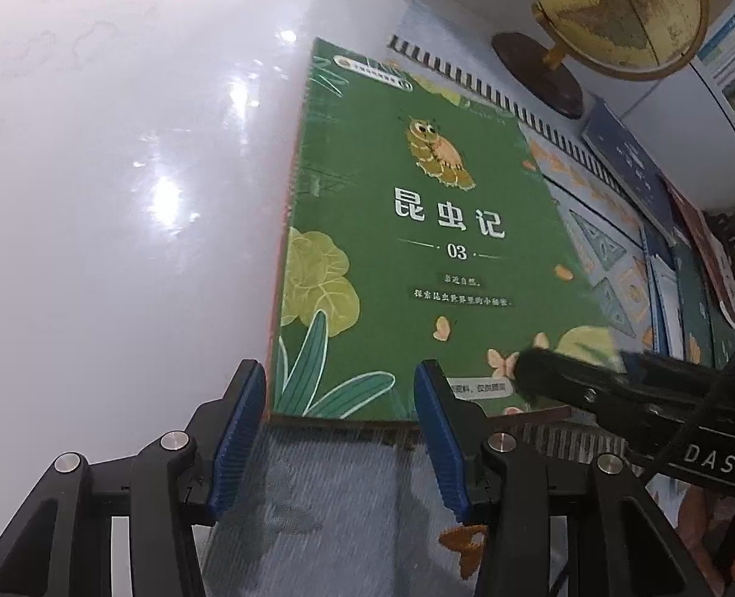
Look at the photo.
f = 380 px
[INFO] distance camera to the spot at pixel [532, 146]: 277 millimeters
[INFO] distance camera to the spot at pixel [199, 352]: 132 millimeters
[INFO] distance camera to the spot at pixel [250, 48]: 200 millimeters
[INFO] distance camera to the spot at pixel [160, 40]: 177 millimeters
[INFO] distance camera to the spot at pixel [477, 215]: 193 millimeters
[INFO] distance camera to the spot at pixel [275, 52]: 206 millimeters
